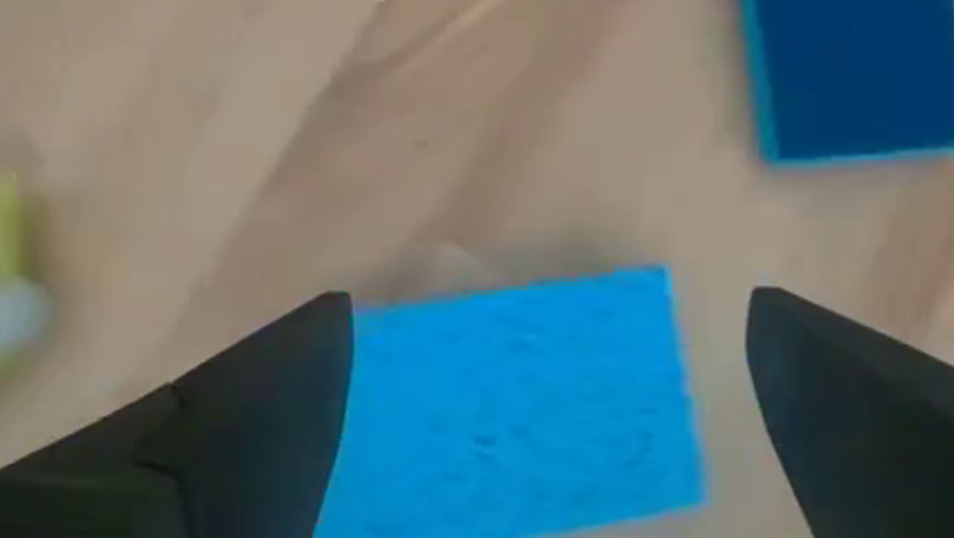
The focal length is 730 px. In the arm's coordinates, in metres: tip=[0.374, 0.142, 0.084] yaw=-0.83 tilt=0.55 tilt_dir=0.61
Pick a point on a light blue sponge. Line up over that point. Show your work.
Light blue sponge: pixel (520, 440)
Spot straight below the gripper: (503, 326)
Gap right in the picture ≈ 0.004 m
Gap up in the picture ≈ -0.028 m
Picture right, in the arm's axes = (cos(yaw), sin(yaw)) = (cos(-0.83), sin(-0.83)) = (0.675, -0.738)
Picture up, in the arm's axes = (-sin(yaw), cos(yaw)) = (0.738, 0.675)
Move = gap right × picture right + gap up × picture up = 0.004 × (0.675, -0.738) + (-0.028) × (0.738, 0.675) = (-0.018, -0.022) m
Target = tip + move = (0.374, 0.142) + (-0.018, -0.022) = (0.356, 0.120) m
Distance to move = √((-0.018)² + (-0.022)²) = 0.028 m
Lined up before moving (within 0.02 m)? 0.028 ≥ 0.02, so no
